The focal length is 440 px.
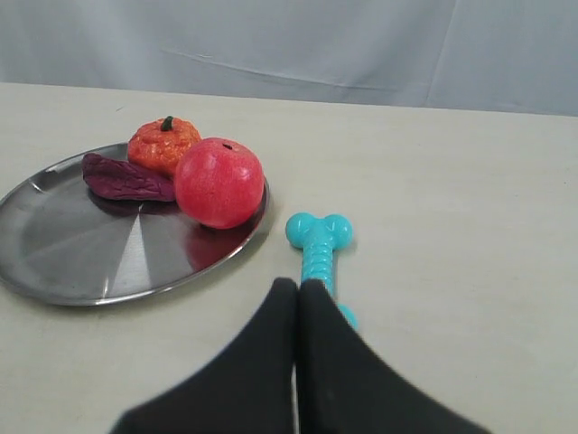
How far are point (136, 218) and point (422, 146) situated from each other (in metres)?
0.349

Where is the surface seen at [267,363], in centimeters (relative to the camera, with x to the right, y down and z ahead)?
(-0.3, 2.8, 7.4)

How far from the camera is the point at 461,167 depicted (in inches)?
20.27

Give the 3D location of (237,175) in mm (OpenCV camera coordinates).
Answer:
(-45, -19, 391)

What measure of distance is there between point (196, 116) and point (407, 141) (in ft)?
0.989

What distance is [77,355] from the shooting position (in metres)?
0.316

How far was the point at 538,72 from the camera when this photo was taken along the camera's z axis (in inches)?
32.45

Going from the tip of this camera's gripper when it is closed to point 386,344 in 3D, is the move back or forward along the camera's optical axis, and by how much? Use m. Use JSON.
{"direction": "forward", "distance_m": 0.197}

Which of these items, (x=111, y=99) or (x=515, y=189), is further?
(x=111, y=99)

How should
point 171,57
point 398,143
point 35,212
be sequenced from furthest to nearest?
point 171,57 > point 398,143 > point 35,212

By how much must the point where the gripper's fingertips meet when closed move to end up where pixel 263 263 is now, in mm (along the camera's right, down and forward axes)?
(-24, 24, 269)

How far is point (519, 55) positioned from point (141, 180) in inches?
28.04

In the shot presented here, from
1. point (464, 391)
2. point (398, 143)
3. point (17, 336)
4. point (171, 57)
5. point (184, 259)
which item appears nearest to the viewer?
point (464, 391)

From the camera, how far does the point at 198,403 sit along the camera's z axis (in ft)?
0.194

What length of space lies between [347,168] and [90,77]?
2.076 feet

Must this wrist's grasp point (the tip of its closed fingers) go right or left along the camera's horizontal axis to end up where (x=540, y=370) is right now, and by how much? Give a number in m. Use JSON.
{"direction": "right", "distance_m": 0.166}

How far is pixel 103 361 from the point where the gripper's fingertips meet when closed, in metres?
0.245

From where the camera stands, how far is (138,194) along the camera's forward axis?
456mm

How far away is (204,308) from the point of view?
1.142ft

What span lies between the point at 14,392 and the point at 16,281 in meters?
0.099

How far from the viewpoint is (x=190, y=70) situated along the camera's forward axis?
89.8cm

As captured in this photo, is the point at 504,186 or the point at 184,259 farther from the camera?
the point at 504,186

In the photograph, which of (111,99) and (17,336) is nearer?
(17,336)

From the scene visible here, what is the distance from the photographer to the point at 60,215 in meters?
0.442

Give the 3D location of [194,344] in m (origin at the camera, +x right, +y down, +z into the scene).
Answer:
(-0.067, 0.105, 0.321)

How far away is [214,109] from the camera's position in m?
0.667

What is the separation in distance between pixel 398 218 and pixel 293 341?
0.365 metres
